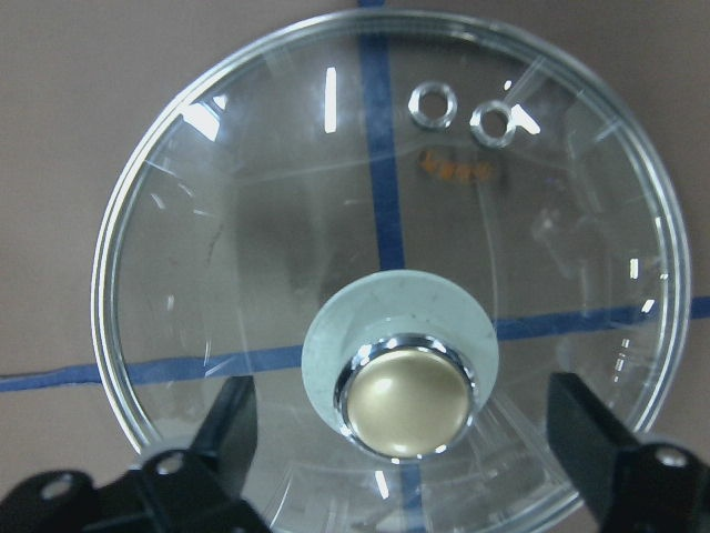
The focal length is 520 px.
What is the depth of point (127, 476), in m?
0.10
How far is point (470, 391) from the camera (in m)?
0.15
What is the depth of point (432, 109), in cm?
19.3
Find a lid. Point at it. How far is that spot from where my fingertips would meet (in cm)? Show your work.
Where the fingertips would meet: pixel (401, 390), depth ≈ 15.9 cm
Lid: pixel (363, 143), depth ≈ 19.5 cm
Ahead = object depth - fingertip depth = 19.5 - 15.9 = 3.6 cm
Right of the fingertips ≈ -1.2 cm
Down from the fingertips ≈ -8.4 cm
Total distance = √(ahead² + right² + down²) = √(3.6² + (-1.2)² + (-8.4)²) = 9.2 cm
